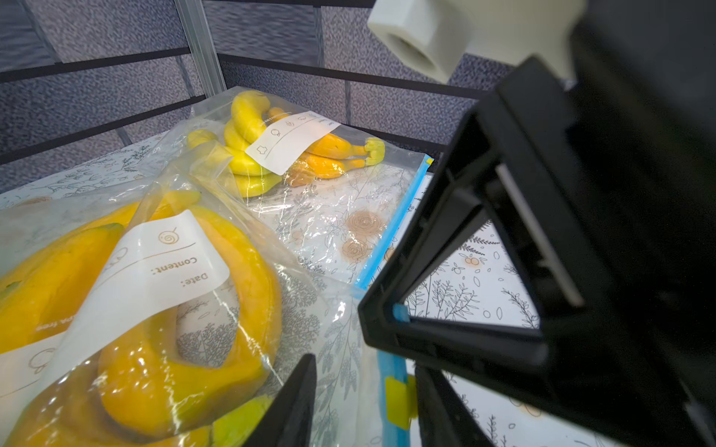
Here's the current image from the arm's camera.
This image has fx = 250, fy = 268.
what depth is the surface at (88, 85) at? about 39.1 cm
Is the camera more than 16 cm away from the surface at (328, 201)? yes
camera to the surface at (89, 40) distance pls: about 38.0 cm
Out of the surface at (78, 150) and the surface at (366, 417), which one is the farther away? the surface at (78, 150)
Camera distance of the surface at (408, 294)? about 9.0 cm
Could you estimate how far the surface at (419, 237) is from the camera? about 7.4 cm
